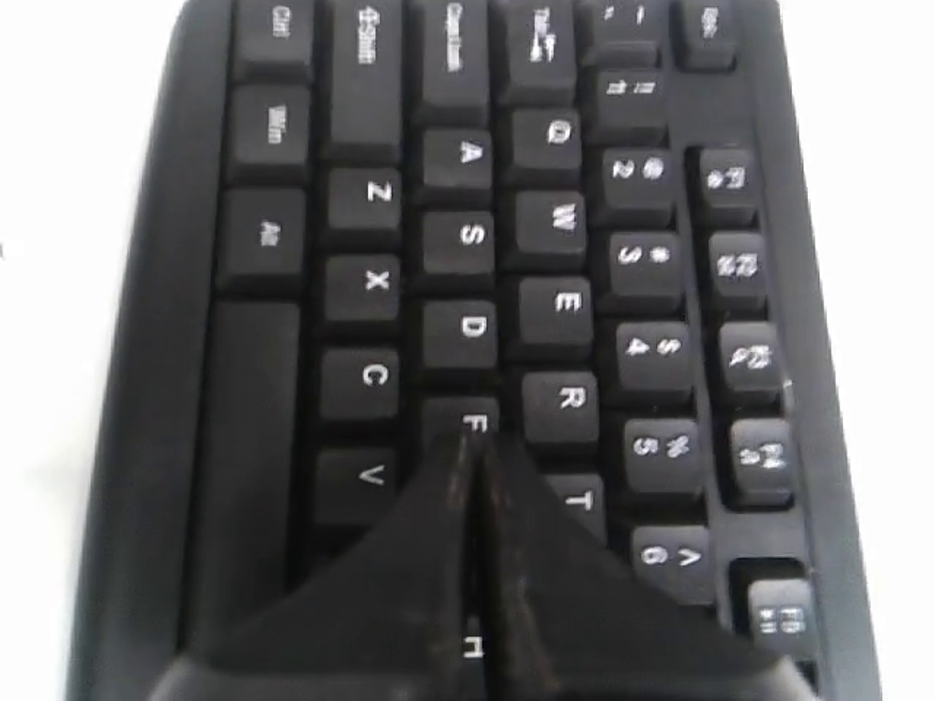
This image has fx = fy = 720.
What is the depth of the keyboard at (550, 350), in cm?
14.3
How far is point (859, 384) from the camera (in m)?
0.17
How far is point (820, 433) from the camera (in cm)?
14.1
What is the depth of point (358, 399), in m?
0.14
